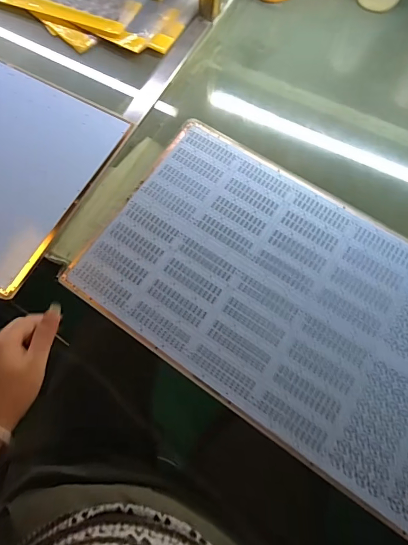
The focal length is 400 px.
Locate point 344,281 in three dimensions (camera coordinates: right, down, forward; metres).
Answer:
(0.172, 0.007, 0.521)

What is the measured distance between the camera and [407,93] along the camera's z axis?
2.373ft

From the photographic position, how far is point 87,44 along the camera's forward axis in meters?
0.595

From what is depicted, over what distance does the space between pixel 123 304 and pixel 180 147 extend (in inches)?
9.29

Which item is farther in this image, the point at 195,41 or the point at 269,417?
the point at 195,41

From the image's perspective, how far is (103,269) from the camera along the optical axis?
499 mm

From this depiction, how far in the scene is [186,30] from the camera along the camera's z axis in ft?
2.006

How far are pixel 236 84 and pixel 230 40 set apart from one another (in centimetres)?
10.0

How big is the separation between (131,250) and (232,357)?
178mm

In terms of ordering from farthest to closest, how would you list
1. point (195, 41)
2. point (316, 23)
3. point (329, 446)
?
point (316, 23) → point (195, 41) → point (329, 446)

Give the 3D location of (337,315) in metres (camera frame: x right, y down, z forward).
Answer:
(0.157, 0.047, 0.508)

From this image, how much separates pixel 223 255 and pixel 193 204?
0.266 feet

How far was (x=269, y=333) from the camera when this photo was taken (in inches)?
19.49

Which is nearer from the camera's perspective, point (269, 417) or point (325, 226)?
point (269, 417)

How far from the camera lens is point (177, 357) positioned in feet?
1.572

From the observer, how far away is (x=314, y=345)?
497 millimetres

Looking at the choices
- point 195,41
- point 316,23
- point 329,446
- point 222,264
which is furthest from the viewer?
point 316,23

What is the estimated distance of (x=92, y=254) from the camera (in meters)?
0.504

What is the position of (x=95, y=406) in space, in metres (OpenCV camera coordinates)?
(-0.169, 0.199, 0.640)

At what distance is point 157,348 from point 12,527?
223 millimetres

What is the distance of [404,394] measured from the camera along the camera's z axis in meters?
0.487
